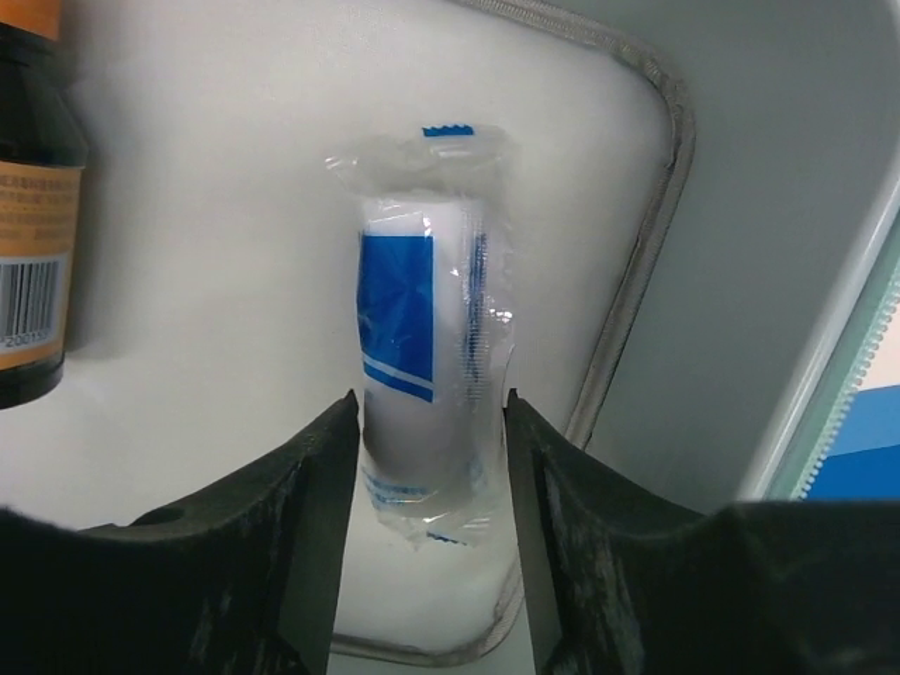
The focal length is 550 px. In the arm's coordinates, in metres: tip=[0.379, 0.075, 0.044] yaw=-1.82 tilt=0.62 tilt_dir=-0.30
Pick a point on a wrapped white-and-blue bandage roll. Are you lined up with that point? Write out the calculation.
Wrapped white-and-blue bandage roll: at (422, 281)
Where the gripper would land, going straight down: (431, 413)
Error right in the picture ≈ -0.001 m
Error up in the picture ≈ 0.038 m
Picture right, in the arm's axes = (cos(yaw), sin(yaw)) = (cos(-1.82), sin(-1.82)) = (-0.247, -0.969)
Picture up, in the arm's axes = (-sin(yaw), cos(yaw)) = (0.969, -0.247)
Move = error right × picture right + error up × picture up = -0.001 × (-0.247, -0.969) + 0.038 × (0.969, -0.247) = (0.037, -0.008) m
Goal = tip + move = (0.379, 0.075) + (0.037, -0.008) = (0.416, 0.067) m
Length of the move = √(0.037² + (-0.008)²) = 0.038 m
Lined up (within 0.02 m)? 0.038 ≥ 0.02, so no
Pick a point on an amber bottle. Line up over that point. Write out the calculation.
Amber bottle: at (28, 211)
Where the gripper would land, going straight down: (431, 413)
Error right in the picture ≈ -0.086 m
Error up in the picture ≈ 0.054 m
Picture right, in the arm's axes = (cos(yaw), sin(yaw)) = (cos(-1.82), sin(-1.82)) = (-0.247, -0.969)
Picture up, in the arm's axes = (-sin(yaw), cos(yaw)) = (0.969, -0.247)
Move = error right × picture right + error up × picture up = -0.086 × (-0.247, -0.969) + 0.054 × (0.969, -0.247) = (0.074, 0.070) m
Goal = tip + move = (0.379, 0.075) + (0.074, 0.070) = (0.453, 0.145) m
Length of the move = √(0.074² + 0.070²) = 0.102 m
Lined up already (within 0.02 m)? 0.102 ≥ 0.02, so no
